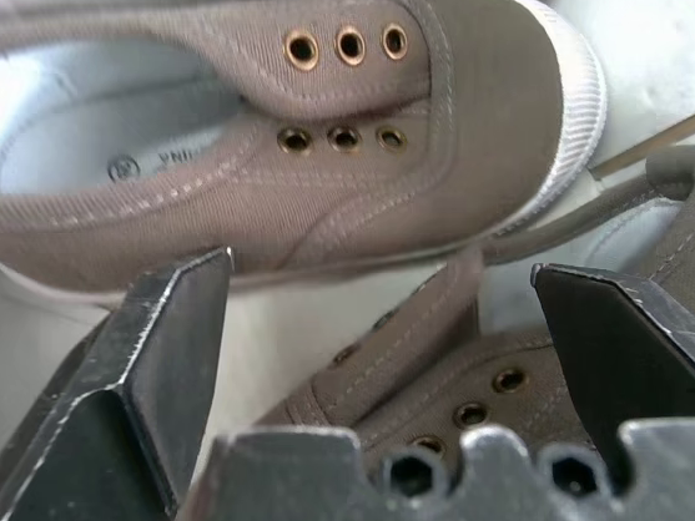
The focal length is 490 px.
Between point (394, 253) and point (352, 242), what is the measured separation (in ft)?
0.042

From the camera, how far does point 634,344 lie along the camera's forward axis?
7.3 centimetres

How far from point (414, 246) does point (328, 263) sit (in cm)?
2.2

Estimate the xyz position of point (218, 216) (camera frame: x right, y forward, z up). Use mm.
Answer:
(-28, 108, 10)

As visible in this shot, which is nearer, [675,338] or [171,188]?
[675,338]

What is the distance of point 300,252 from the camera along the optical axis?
0.119 metres

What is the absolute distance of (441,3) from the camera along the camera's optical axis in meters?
0.120

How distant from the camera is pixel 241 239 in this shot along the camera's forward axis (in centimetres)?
11.2

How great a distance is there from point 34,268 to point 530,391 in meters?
0.108

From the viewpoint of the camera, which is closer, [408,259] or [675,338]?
[675,338]

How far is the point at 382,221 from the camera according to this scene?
12.0 cm

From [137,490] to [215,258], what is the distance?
0.041 metres

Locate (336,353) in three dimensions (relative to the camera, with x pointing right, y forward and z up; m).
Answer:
(-0.003, 0.123, -0.023)

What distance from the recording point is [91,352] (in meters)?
0.064

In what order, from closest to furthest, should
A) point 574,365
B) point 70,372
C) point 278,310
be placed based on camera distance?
1. point 70,372
2. point 574,365
3. point 278,310

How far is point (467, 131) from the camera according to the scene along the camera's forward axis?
12.1 cm

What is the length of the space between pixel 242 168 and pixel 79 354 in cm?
5.6

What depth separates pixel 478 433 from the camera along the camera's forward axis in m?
0.062

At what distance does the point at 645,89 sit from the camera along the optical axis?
131 mm

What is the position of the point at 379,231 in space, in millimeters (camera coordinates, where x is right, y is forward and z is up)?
(8, 120, 7)

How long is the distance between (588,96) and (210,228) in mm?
105

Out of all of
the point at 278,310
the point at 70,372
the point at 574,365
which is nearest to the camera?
the point at 70,372

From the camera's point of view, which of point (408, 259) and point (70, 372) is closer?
point (70, 372)
